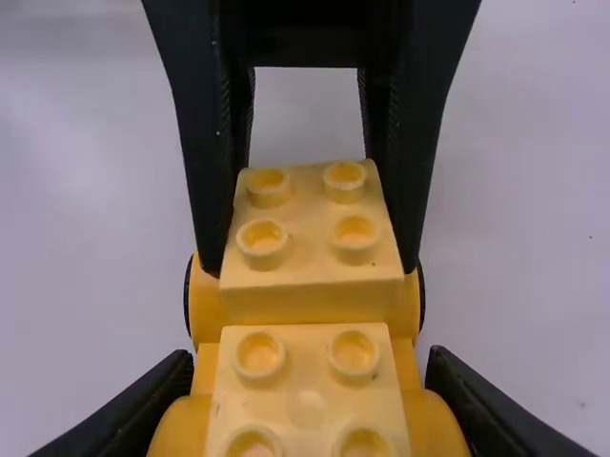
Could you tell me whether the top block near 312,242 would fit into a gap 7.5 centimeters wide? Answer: yes
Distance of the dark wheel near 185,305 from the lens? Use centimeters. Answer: approx. 9.4 centimeters
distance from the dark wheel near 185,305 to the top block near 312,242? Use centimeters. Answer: approx. 4.0 centimeters
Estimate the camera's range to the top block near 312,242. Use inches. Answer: approx. 3.0 inches
